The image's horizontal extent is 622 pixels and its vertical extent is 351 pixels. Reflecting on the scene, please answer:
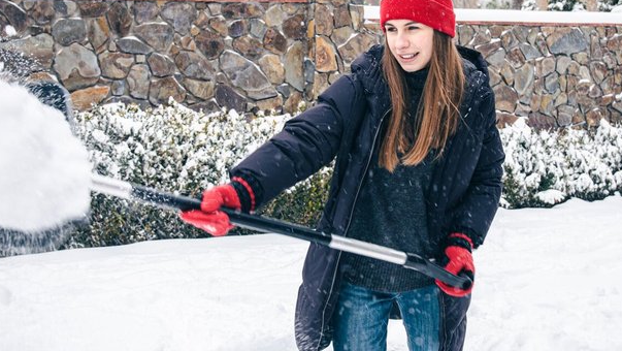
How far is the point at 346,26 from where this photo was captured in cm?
803

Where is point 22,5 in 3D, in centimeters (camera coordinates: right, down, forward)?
(-289, -170, 730)

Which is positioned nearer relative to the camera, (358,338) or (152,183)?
(358,338)

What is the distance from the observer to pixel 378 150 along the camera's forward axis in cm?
219

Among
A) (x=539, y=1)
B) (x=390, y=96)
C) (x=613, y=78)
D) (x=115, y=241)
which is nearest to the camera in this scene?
(x=390, y=96)

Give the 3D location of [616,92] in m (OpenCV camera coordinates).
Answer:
(4.15, -1.13, 9.90)

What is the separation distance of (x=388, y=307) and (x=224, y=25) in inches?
243

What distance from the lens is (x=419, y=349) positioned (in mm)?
2402

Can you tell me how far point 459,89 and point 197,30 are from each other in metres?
6.08

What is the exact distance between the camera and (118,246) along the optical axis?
5.35 m

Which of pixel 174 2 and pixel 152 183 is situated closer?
pixel 152 183

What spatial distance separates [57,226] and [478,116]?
1323mm

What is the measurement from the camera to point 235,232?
232 inches

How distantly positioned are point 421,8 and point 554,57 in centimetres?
784

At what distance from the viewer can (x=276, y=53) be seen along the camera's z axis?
819cm

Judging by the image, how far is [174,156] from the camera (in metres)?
5.68

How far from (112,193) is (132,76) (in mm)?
6289

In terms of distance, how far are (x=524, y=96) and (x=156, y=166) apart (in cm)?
554

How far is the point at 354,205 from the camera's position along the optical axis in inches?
85.8

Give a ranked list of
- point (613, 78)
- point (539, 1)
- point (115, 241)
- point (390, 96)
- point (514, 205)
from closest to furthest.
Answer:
point (390, 96) → point (115, 241) → point (514, 205) → point (613, 78) → point (539, 1)

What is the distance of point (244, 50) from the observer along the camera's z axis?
8.13 meters

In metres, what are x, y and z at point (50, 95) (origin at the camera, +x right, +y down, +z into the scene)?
(-0.92, -0.28, 2.56)

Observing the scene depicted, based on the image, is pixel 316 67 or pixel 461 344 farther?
pixel 316 67
